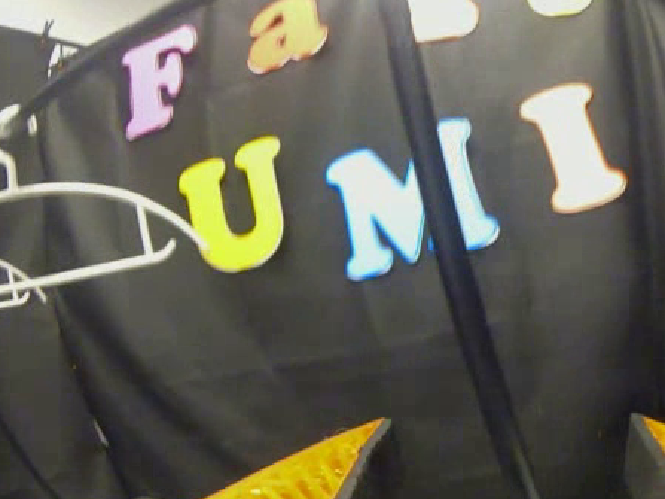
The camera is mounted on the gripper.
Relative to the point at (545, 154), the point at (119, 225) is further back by 0.374 m.
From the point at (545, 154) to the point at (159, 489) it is 1.360 m.
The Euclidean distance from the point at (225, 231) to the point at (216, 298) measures 0.179 m.
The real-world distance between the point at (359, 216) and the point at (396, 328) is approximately 0.283 m.
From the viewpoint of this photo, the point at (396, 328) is 0.982 m away.
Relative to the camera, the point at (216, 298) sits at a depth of 1.124 m.
